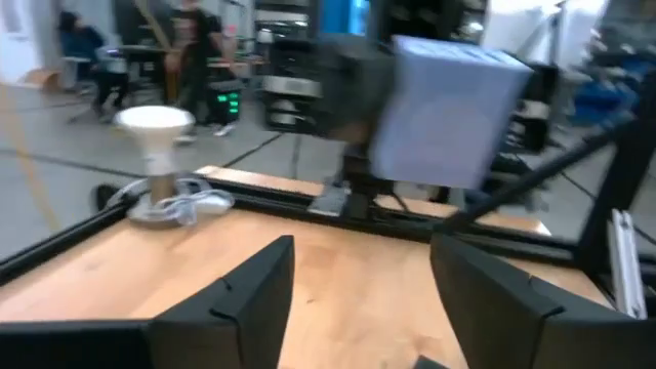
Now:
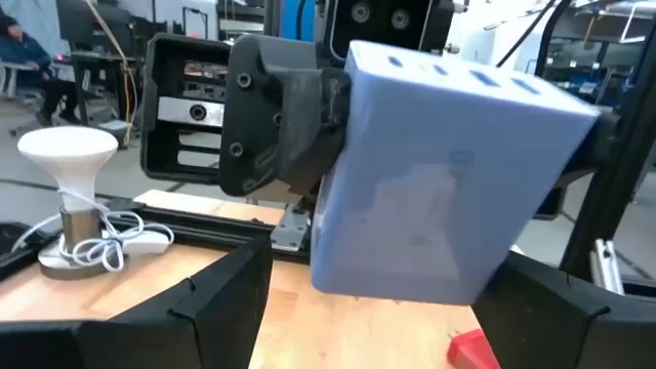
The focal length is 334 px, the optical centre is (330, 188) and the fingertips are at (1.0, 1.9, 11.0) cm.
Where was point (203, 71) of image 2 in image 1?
[293, 58]
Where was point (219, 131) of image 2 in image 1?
[310, 98]
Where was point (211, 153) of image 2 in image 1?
[297, 115]
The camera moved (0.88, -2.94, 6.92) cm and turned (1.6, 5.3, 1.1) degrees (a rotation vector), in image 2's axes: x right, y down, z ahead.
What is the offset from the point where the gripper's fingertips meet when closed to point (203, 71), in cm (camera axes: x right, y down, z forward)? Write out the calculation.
In image 1: (293, 58)
Lens distortion: small
With the camera's turn undone = (293, 58) rotated by (-1.6, -5.3, -1.1) degrees = (259, 68)
Parallax in x = 259 - 203 = 56 px
Pixels from centre = 259 - 330 = -71 px
Depth = (focal length * move right - pixels from centre * move ahead) / parallax = (334 * 0.88 - (-71) * 6.92) / 56 = (293.92 - (-491.32)) / 56 = 785.24 / 56 = 14.0 cm
Right of the camera = (x - centre x) * depth / focal length = (203 - 330) * 14.0 / 334 = -5.3 cm
Down from the camera = (y - centre y) * depth / focal length = (71 - 188) * 14.0 / 334 = -4.9 cm
From the fingertips = (right, down, depth) - fingertips = (-5.3, -4.9, 14.0) - (1.0, 1.9, 11.0) = (-6.3, -6.8, 3.0) cm
Is that point where the fingertips would close? no
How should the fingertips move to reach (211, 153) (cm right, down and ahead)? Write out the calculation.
In image 1: (297, 115)
Lens distortion: small
With the camera's turn undone = (297, 115) rotated by (-1.6, -5.3, -1.1) degrees = (264, 125)
Parallax in x = 264 - 211 = 53 px
Pixels from centre = 264 - 330 = -66 px
Depth = (focal length * move right - pixels from centre * move ahead) / parallax = (334 * 0.88 - (-66) * 6.92) / 53 = (293.92 - (-456.72)) / 53 = 750.64 / 53 = 14.2 cm
Right of the camera = (x - centre x) * depth / focal length = (211 - 330) * 14.2 / 334 = -5.1 cm
Down from the camera = (y - centre y) * depth / focal length = (153 - 188) * 14.2 / 334 = -1.5 cm
From the fingertips = (right, down, depth) - fingertips = (-5.1, -1.5, 14.2) - (1.0, 1.9, 11.0) = (-6.1, -3.4, 3.2) cm
Is that point where the fingertips would close? no
